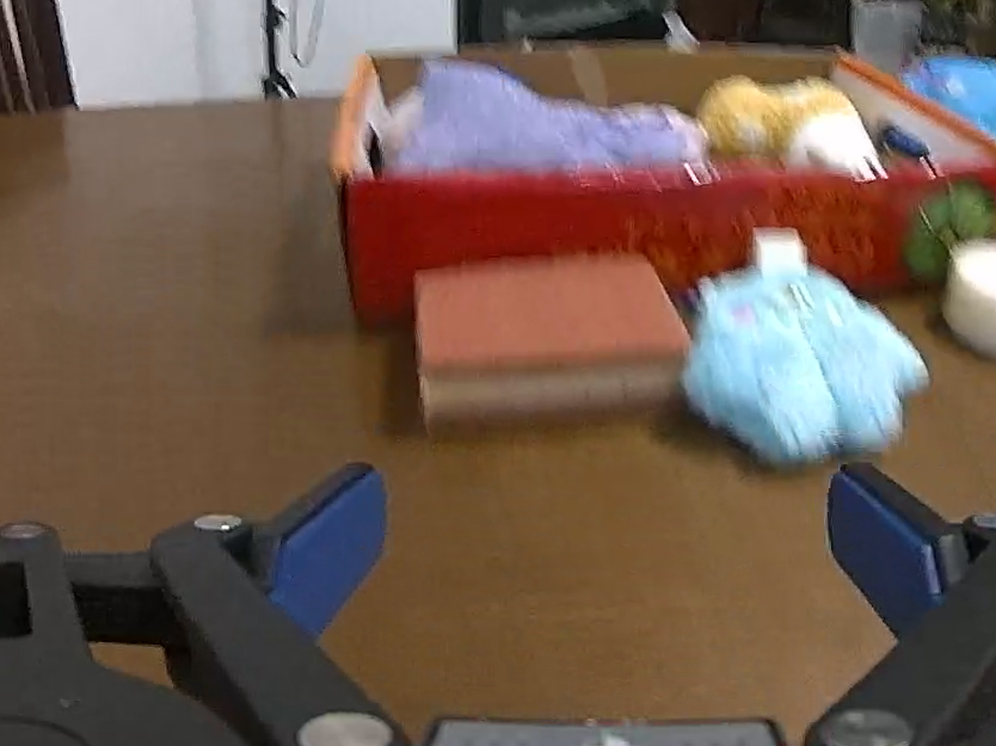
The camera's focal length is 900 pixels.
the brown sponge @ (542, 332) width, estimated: 9.8 centimeters
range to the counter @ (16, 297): 37.6 centimeters
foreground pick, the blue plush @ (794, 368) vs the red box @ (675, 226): the blue plush
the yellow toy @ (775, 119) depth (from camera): 53.4 centimeters
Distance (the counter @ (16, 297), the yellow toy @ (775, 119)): 44.0 centimeters
